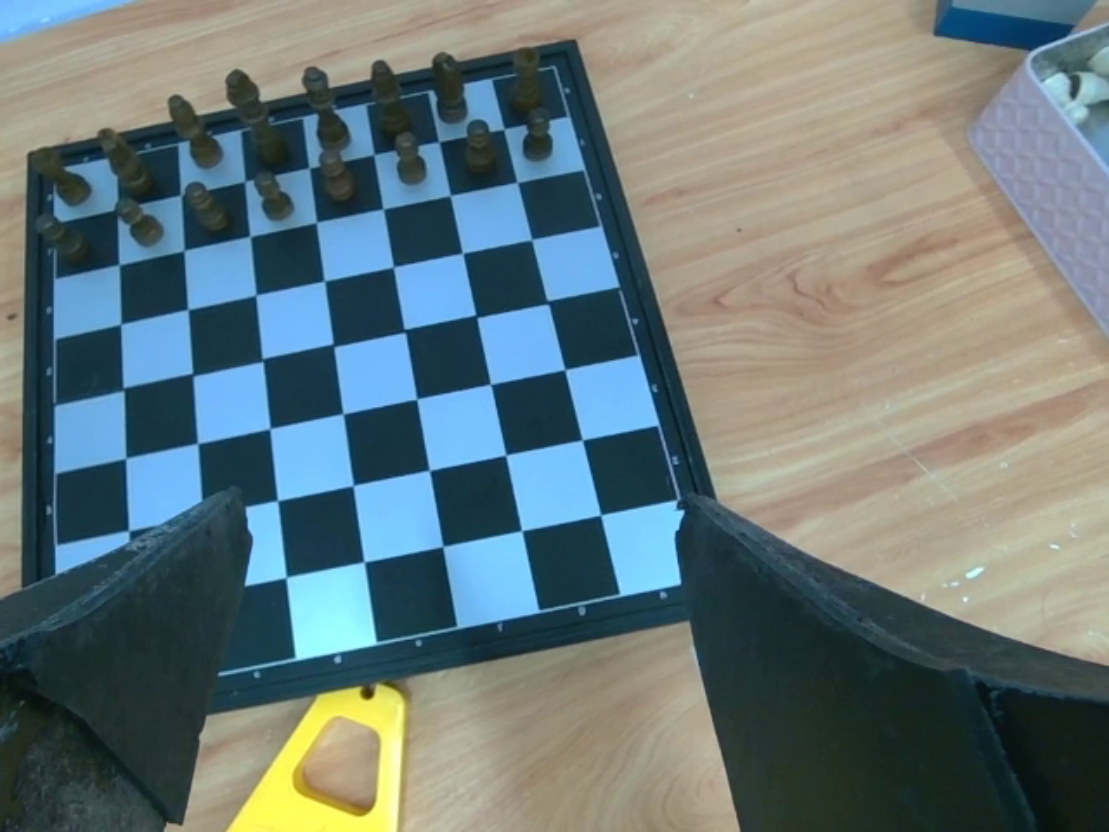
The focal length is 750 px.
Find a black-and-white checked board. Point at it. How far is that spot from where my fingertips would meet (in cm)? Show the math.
Where the fingertips would meet: pixel (462, 511), depth ~ 14.9 cm
Black-and-white checked board: pixel (382, 359), depth ~ 36.3 cm
Forward = object depth - fingertip depth = 36.3 - 14.9 = 21.4 cm
Right of the fingertips ~ -4.1 cm
Down from the fingertips ~ -4.8 cm
Straight-line distance = sqrt(forward**2 + right**2 + down**2) = sqrt(21.4**2 + (-4.1)**2 + (-4.8)**2) = 22.3 cm
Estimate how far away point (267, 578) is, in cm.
33.4
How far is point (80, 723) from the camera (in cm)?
8.4
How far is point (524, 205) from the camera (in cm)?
38.5
